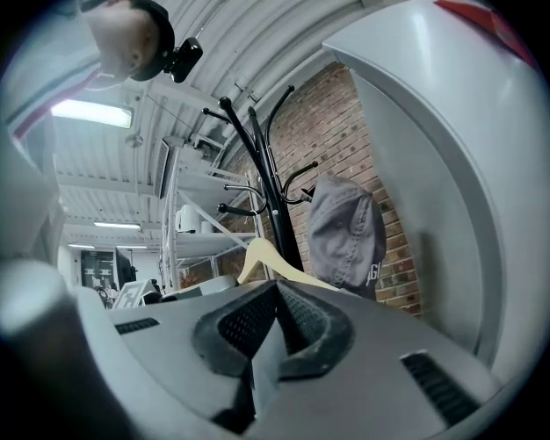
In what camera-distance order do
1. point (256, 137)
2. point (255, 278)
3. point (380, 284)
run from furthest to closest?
1. point (255, 278)
2. point (380, 284)
3. point (256, 137)

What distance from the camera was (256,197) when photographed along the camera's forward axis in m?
1.08

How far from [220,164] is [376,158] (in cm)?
178.4

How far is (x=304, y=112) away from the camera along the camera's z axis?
0.85m

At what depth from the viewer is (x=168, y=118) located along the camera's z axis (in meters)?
1.09

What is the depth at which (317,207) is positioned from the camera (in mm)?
206

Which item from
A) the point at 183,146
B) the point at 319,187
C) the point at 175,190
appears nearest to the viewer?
the point at 319,187

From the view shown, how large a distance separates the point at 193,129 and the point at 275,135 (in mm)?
1175

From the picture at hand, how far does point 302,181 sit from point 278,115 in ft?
2.47

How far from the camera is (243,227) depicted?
4.231ft

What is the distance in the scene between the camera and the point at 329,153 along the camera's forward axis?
28.68 inches

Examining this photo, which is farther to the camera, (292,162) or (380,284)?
(292,162)

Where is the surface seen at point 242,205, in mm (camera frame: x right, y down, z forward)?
(-322, -141, 1309)

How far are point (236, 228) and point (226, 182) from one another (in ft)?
1.80

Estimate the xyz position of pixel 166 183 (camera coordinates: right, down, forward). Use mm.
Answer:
(-1747, -572, 1758)

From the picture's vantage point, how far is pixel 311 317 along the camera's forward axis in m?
0.07

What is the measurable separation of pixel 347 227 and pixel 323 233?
37 millimetres

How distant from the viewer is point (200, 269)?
2.04 meters

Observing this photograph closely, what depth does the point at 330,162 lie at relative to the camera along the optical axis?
722 millimetres

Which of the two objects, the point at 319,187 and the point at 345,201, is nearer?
the point at 345,201

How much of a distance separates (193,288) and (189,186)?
3.289 feet

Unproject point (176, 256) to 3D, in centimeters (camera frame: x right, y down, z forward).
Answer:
(-47.1, 17.8, 54.1)

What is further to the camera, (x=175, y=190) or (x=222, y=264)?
(x=222, y=264)
